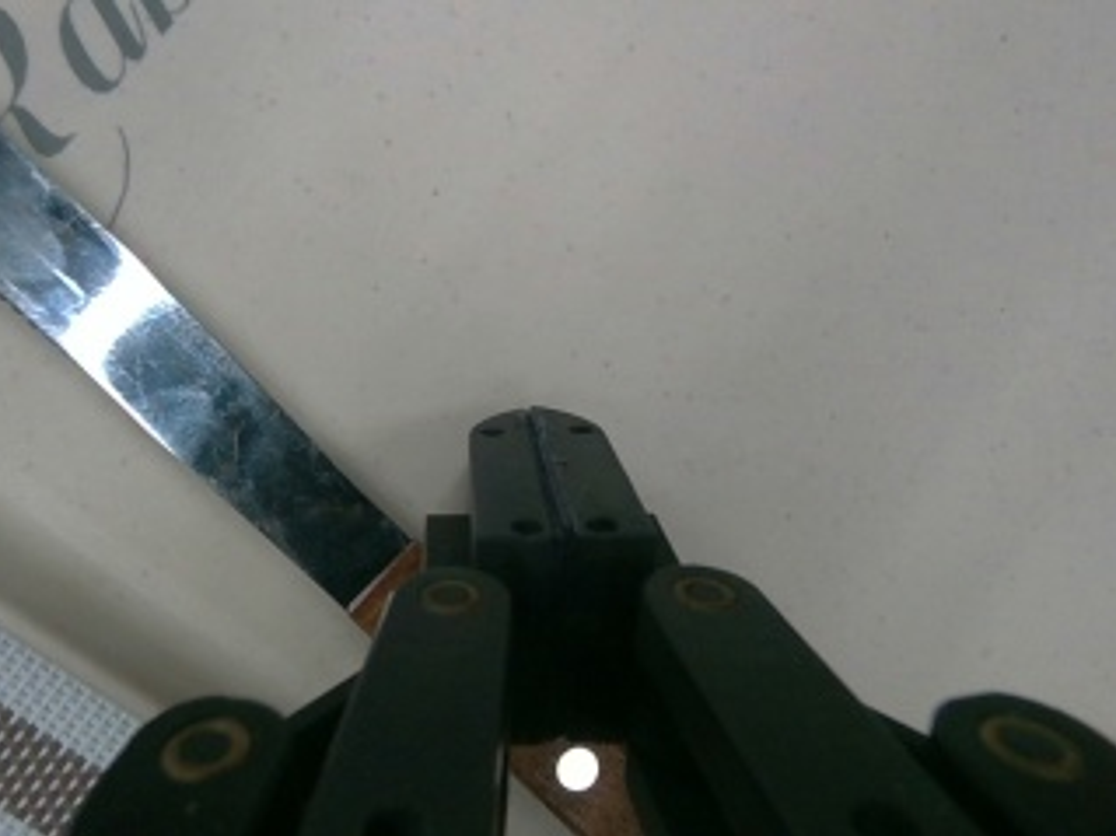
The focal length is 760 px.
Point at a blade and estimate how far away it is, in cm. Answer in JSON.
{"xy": [54, 264], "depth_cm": 10.3}
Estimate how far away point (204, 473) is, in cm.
10.6
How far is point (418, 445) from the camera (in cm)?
11.1
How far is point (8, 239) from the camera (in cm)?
10.2
